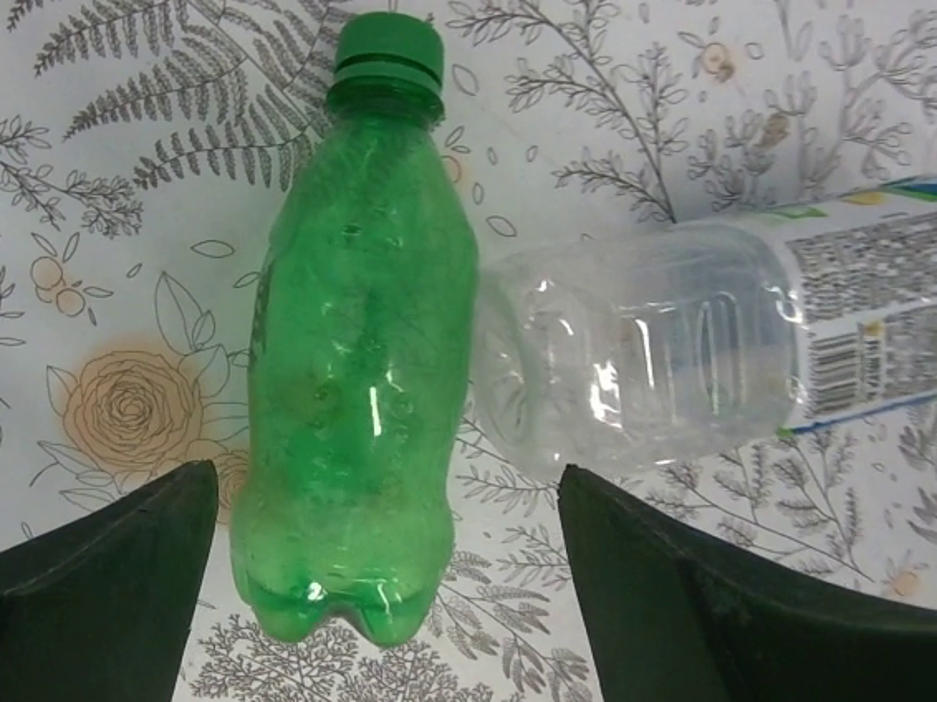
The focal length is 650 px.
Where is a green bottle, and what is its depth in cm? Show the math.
Location: (343, 530)
Edges: (255, 319), (469, 338)
Span in the image = √((469 - 255)² + (338 - 319)²) = 215 px
Physical span ≈ 5.5 cm
Distance from the camera = focal length × physical span / span in the image = 650 × 5.5 / 215 = 16.6 cm
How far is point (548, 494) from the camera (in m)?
0.23
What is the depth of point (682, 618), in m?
0.09
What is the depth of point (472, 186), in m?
0.20
